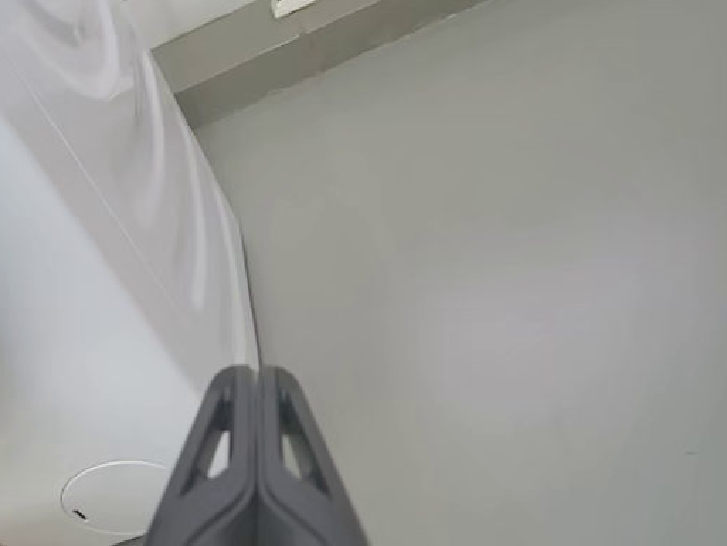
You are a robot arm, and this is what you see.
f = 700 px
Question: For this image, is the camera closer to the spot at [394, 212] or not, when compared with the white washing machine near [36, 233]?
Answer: no

